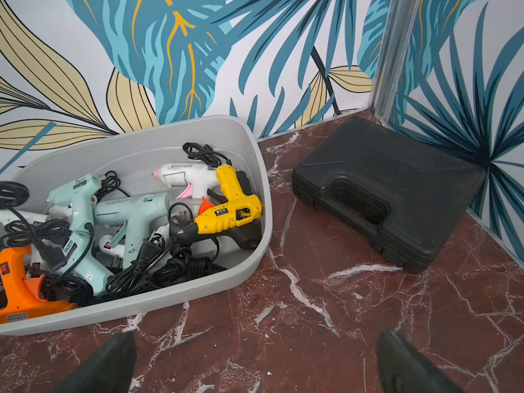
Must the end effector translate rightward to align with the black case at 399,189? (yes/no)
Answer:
Yes
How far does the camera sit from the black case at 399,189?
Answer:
15 inches
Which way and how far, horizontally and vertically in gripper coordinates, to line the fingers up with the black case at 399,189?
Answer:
Right: 8 inches, down: 3 inches
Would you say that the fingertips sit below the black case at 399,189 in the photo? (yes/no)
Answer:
Yes
